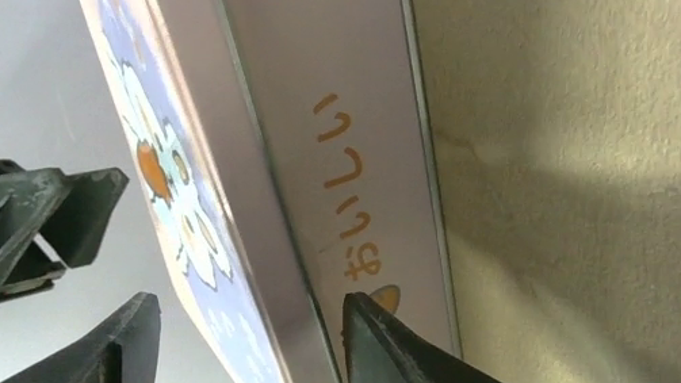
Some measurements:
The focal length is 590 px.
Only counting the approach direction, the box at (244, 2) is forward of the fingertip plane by 0.033 metres.
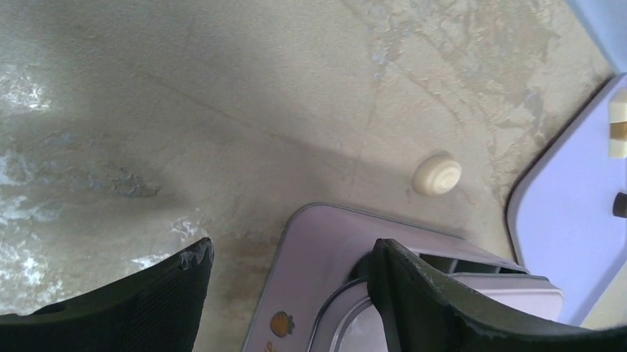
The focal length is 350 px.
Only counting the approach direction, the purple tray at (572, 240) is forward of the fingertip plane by 0.147 metres.
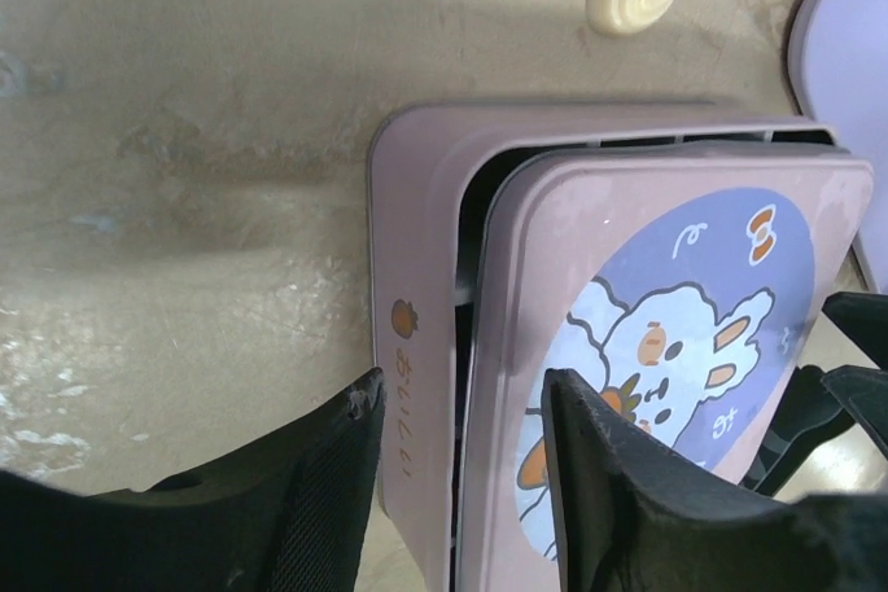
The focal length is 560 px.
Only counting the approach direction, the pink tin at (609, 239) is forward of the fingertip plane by 0.036 metres.
